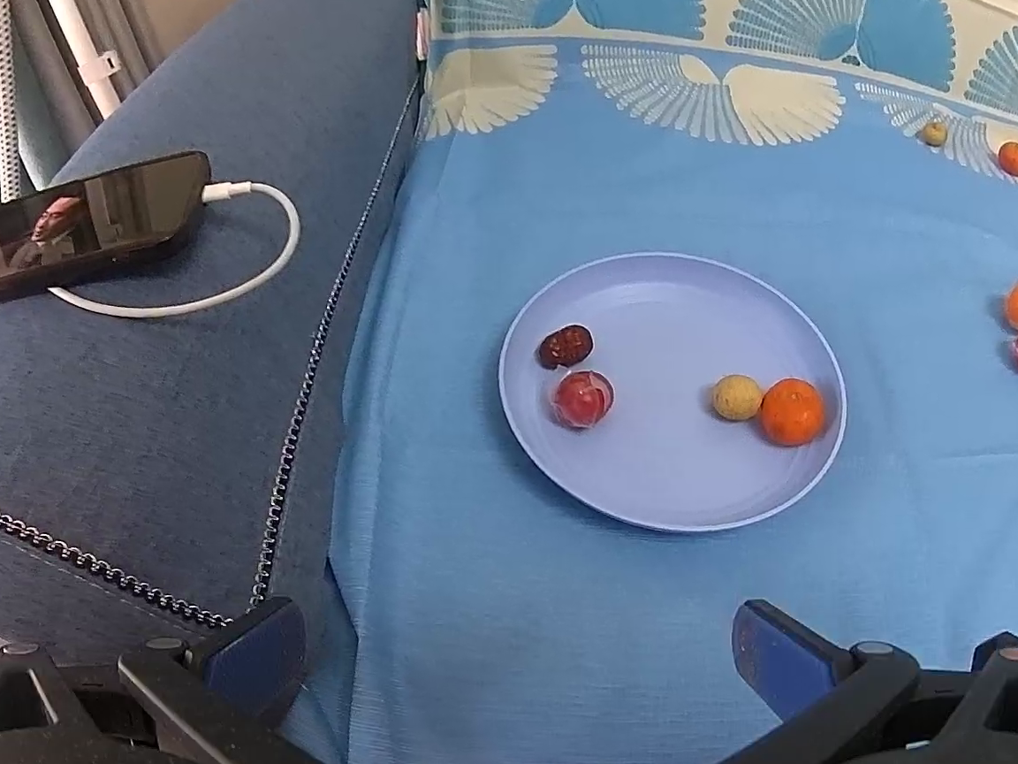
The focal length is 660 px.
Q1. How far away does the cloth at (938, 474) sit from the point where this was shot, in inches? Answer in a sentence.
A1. Along the camera's viewing axis, the cloth at (938, 474) is 13 in out.

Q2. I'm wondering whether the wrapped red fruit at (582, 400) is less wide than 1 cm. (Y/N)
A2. N

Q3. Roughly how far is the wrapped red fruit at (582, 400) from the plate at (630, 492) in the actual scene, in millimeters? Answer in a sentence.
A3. The vector from the wrapped red fruit at (582, 400) to the plate at (630, 492) has a length of 56 mm.

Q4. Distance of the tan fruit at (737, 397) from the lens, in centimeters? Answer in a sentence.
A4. Seen from the camera, the tan fruit at (737, 397) lies at a depth of 35 cm.

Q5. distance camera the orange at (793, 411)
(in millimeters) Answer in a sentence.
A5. The z-distance from the camera to the orange at (793, 411) is 340 mm.

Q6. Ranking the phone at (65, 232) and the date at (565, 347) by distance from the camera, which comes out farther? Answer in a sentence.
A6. Looking at the phone at (65, 232) and the date at (565, 347), the one further back is the date.

